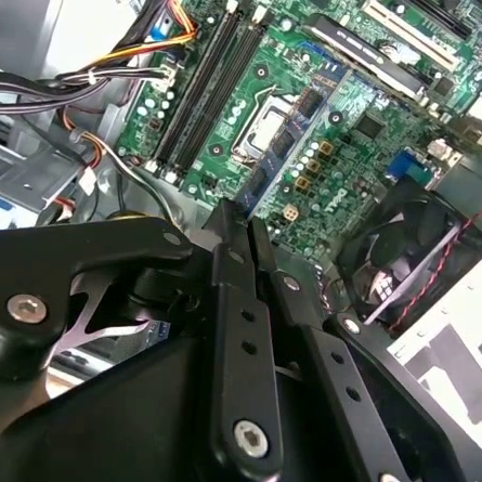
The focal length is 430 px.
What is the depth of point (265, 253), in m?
0.14
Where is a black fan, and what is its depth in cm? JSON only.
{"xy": [390, 260], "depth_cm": 30.6}
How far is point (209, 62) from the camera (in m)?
0.34
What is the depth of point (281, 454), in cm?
6.5
